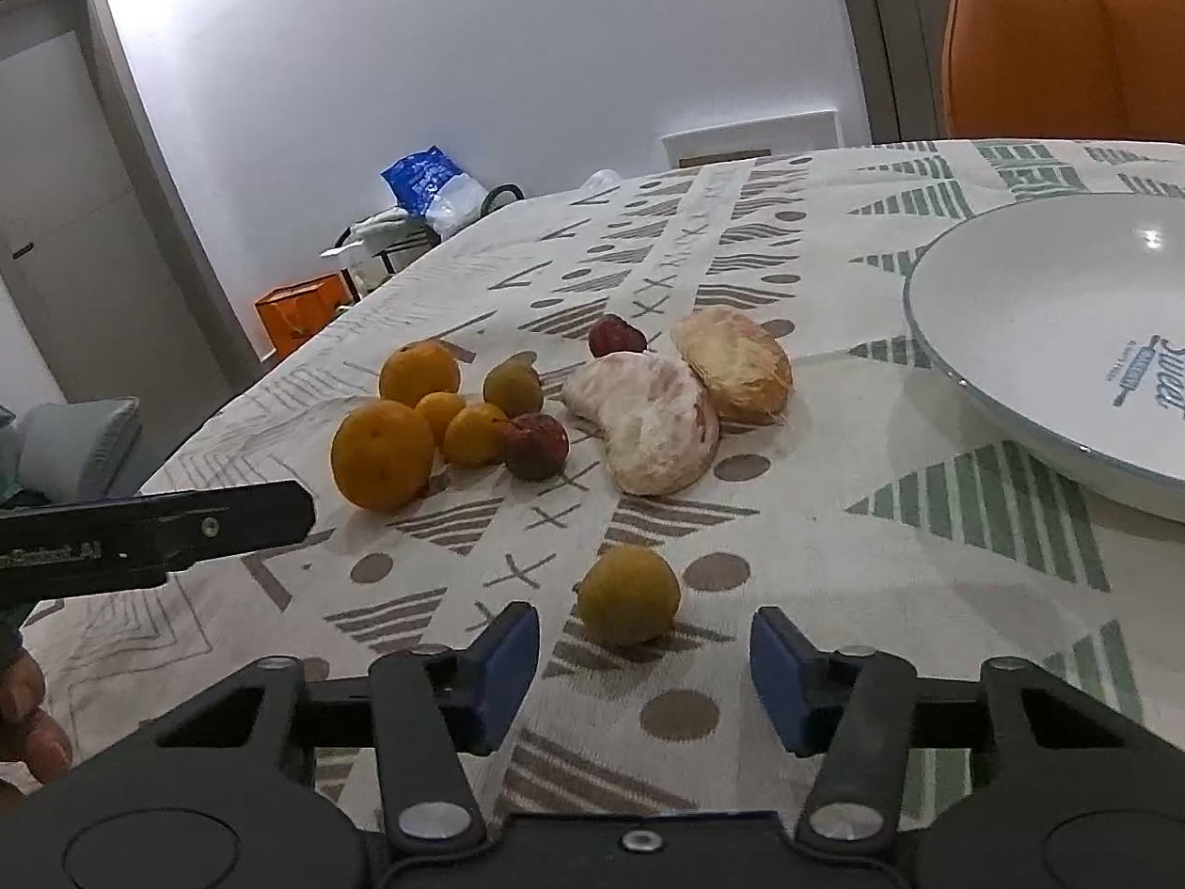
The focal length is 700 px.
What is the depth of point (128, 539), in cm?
13.7
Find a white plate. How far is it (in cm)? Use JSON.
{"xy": [1178, 354], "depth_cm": 20.1}
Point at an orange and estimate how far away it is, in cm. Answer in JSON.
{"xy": [385, 443], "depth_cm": 24.9}
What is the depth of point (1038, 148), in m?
0.42
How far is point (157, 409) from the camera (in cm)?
219.9
